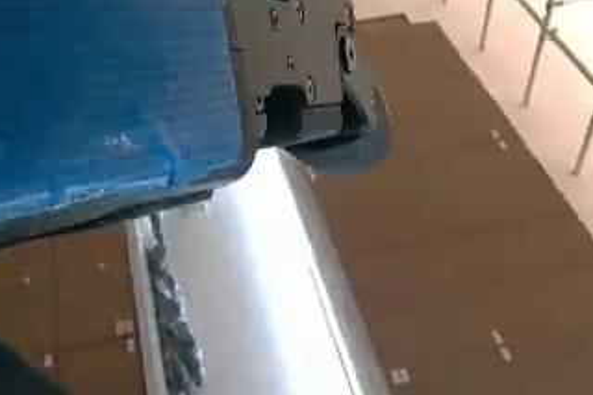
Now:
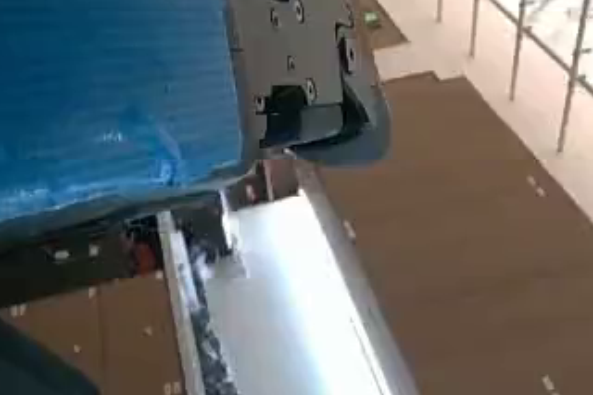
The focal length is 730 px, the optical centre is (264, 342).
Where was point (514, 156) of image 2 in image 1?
[479, 108]
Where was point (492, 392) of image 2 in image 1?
[441, 344]
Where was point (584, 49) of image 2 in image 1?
[557, 1]
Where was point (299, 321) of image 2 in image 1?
[254, 264]
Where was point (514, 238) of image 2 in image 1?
[473, 191]
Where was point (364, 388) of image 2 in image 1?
[316, 334]
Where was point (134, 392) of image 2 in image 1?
[83, 328]
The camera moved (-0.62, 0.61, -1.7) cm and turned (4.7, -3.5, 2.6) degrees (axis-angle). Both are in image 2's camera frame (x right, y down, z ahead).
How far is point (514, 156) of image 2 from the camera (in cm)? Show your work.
Match in image 1: (479, 108)
Lens distortion: small
With the camera's turn undone = (479, 108) rotated by (-4.7, 3.5, -2.6) degrees = (513, 158)
Parallax in y = 158 - 156 = 2 px, too small to triangulate
Estimated depth ≈ 249.7 cm
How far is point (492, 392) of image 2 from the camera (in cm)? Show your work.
Match in image 1: (441, 344)
Lens distortion: small
With the camera's turn undone = (441, 344) rotated by (-4.7, 3.5, -2.6) degrees = (491, 395)
Parallax in y = 395 - 392 = 3 px, too small to triangulate
Estimated depth ≈ 184.6 cm
